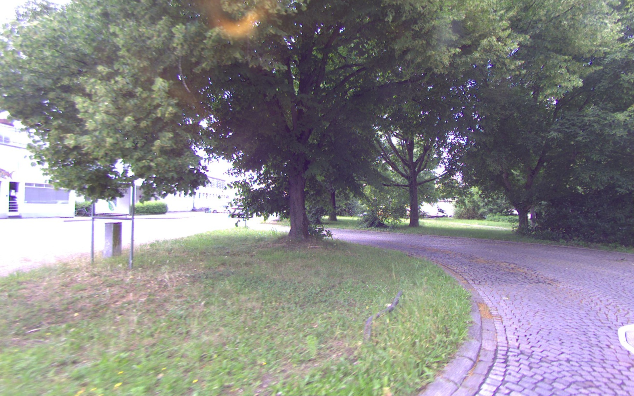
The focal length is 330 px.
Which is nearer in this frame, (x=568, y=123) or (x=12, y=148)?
(x=568, y=123)

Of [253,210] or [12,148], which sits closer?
[253,210]

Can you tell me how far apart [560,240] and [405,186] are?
16064mm

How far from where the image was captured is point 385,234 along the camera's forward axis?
51.6ft

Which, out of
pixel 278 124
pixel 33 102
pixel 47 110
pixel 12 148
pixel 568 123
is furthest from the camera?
pixel 12 148

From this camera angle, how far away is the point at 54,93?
4.70m

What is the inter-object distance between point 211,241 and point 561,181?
1691 centimetres

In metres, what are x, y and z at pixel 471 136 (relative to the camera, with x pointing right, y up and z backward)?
(5.55, 2.26, -11.86)

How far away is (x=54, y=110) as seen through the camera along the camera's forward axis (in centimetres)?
486

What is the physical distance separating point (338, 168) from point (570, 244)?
8730 mm

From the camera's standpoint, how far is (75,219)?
2588 centimetres

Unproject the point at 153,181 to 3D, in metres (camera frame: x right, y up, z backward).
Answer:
(-2.60, 0.28, -5.08)

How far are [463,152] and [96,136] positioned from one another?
13506 mm

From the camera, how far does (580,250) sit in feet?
33.5

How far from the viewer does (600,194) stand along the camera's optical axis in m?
11.8

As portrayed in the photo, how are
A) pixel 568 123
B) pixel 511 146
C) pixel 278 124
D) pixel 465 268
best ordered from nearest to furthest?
pixel 465 268
pixel 278 124
pixel 568 123
pixel 511 146

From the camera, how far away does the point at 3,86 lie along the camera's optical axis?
15.2 ft

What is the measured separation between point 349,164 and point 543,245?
25.0 feet

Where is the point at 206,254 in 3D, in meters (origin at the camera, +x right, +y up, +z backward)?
(-2.76, -1.26, -7.92)

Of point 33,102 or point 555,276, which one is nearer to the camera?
point 33,102

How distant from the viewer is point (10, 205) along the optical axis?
2454cm

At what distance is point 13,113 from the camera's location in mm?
4702

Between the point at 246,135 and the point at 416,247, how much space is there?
6.73m
